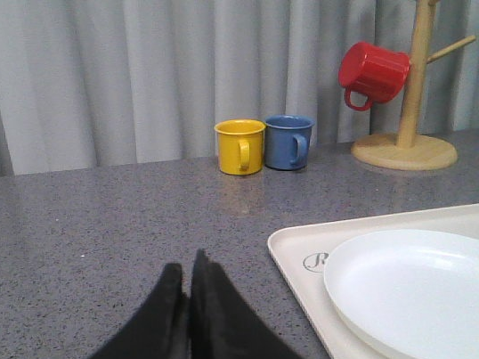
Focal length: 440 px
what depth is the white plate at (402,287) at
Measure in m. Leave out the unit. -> 0.388
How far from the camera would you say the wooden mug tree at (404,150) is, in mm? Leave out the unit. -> 685
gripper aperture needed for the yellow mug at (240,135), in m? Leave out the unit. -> 0.067
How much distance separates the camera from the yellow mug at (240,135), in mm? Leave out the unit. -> 627
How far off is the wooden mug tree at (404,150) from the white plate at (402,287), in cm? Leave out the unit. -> 36.2
